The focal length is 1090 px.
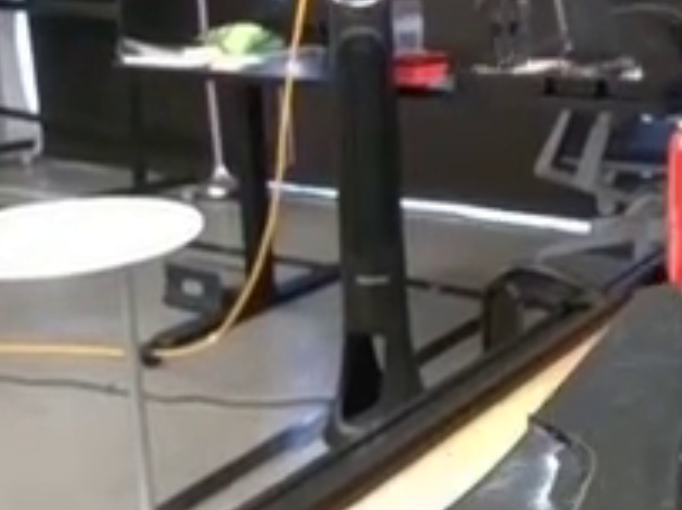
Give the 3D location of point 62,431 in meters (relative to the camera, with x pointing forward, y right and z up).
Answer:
(2.894, -0.658, -0.423)

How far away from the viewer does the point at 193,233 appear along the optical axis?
6.196 ft

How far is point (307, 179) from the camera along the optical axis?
3.95 metres

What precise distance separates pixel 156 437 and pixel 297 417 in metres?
0.34

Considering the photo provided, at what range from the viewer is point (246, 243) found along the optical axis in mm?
3605

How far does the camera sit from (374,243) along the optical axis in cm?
263.2

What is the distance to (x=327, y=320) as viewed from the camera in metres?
3.46

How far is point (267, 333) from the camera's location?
11.197 feet

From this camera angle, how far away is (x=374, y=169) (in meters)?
2.58

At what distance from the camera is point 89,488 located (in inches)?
102.73

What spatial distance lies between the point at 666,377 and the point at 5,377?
3315 mm

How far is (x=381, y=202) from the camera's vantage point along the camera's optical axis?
2610mm

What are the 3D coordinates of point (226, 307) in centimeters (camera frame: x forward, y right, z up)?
(353.7, -33.3, -15.5)

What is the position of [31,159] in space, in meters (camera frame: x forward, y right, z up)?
(5.193, -1.341, 0.441)

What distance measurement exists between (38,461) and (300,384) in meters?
0.66

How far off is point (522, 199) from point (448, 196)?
310 mm

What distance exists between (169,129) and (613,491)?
4.68 m
